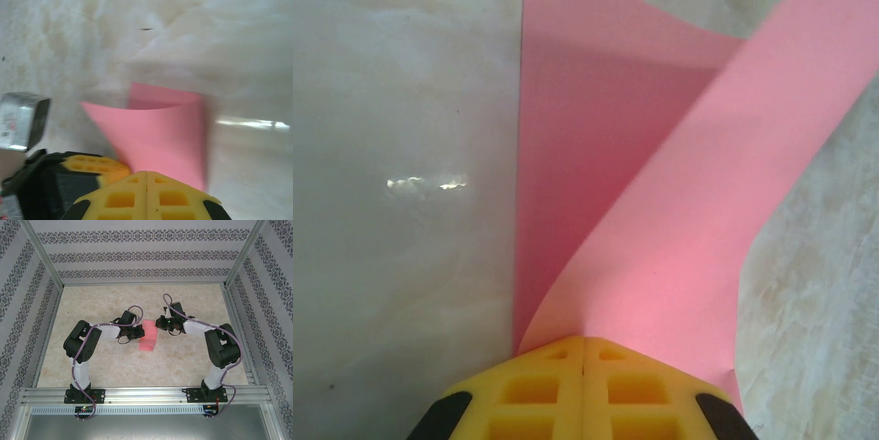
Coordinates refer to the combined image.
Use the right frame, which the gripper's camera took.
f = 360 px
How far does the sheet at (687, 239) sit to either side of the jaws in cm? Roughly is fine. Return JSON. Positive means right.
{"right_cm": 3}
